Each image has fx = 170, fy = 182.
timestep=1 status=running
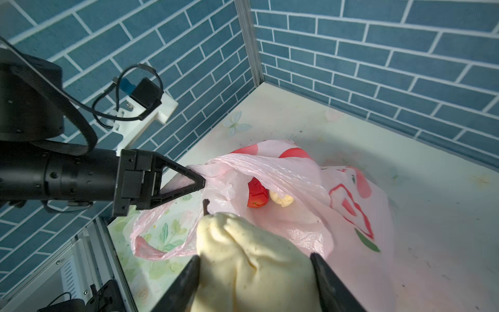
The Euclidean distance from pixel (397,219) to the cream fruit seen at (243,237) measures 16.4 in.
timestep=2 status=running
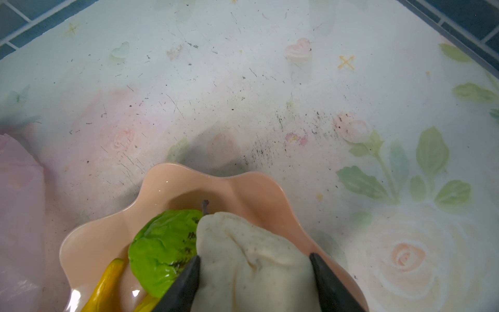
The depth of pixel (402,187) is 7.5 in.
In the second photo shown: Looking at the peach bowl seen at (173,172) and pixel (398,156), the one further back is pixel (398,156).
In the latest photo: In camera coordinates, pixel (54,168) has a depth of 10.1 in.
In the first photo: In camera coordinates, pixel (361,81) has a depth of 18.5 in.
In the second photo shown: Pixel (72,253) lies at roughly 6.1 in from the camera.
